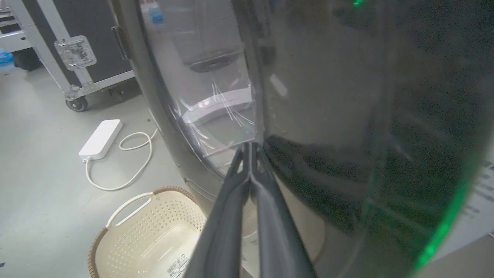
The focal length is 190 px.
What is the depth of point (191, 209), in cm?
49.6
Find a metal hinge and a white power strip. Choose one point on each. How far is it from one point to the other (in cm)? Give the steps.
Metal hinge: pixel (76, 53), depth ≈ 80.5 cm
White power strip: pixel (93, 151), depth ≈ 76.2 cm
Offset in the image plane ≈ 45.0 cm
Depth offset = 80.5 - 76.2 = 4.3 cm
Straight-line distance = √(offset in the image plane² + depth offset²) = √(45.0² + 4.3²) = 45.2 cm
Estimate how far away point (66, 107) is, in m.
1.084
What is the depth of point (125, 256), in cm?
45.8
